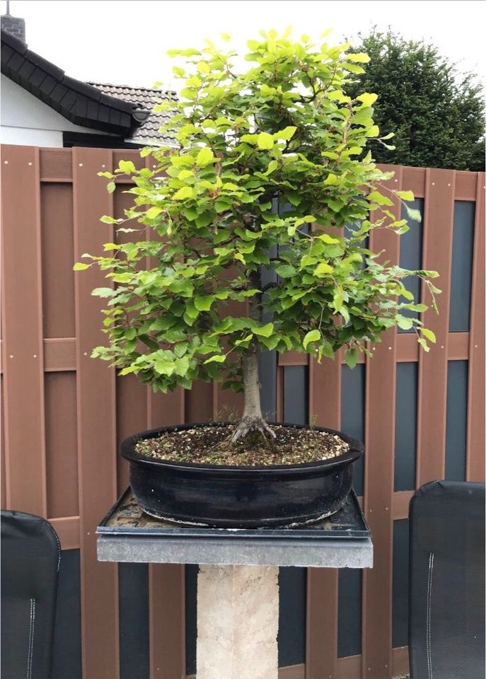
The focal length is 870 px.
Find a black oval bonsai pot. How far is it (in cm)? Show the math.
Location: (239, 488)
Endpoints: (131, 484), (349, 488)
Span in pixels = sqrt((349 - 131)^2 + (488 - 484)^2) = 218 px
Physical span ≈ 41.0 cm
Distance from the camera = focal length * physical span / span in pixels = 870 * 41.0 / 218 = 163.6 cm
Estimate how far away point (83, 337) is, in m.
2.03
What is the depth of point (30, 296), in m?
1.99
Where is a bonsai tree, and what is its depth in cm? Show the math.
Location: (245, 226)
Endpoints: (188, 387), (321, 42)
Span in pixels = sqrt((321 - 188)^2 + (387 - 42)^2) = 370 px
Physical span ≈ 70.9 cm
Distance from the camera = focal length * physical span / span in pixels = 870 * 70.9 / 370 = 166.7 cm
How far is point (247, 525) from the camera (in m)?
1.62
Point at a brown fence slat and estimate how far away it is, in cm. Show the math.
Location: (436, 325)
Endpoints: (431, 480), (442, 172)
Span in pixels = sqrt((442 - 431)^2 + (480 - 172)^2) = 308 px
Physical span ≈ 82.4 cm
Distance from the camera = focal length * physical span / span in pixels = 870 * 82.4 / 308 = 232.8 cm
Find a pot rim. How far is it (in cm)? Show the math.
Location: (236, 468)
Endpoints: (119, 449), (361, 453)
Span in pixels = sqrt((361 - 119)^2 + (453 - 449)^2) = 242 px
Physical span ≈ 47.1 cm
Distance from the camera = focal length * physical span / span in pixels = 870 * 47.1 / 242 = 169.3 cm
